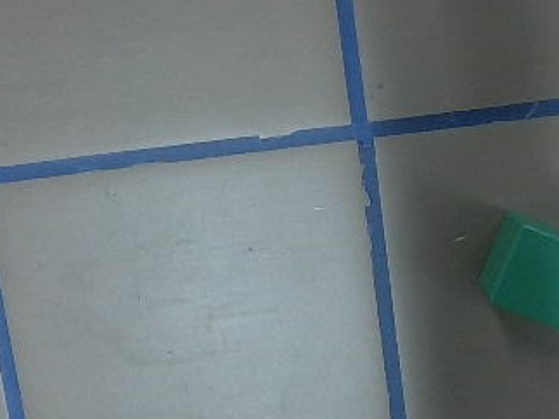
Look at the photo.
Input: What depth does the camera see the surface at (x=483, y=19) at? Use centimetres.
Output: 45.8
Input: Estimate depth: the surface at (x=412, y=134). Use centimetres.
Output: 47.4
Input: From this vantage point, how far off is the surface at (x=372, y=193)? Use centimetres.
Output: 48.2
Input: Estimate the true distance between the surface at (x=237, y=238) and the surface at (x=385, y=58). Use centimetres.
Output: 14.0
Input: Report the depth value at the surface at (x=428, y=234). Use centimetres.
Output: 48.3
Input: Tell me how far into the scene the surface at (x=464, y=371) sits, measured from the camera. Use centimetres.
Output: 49.6
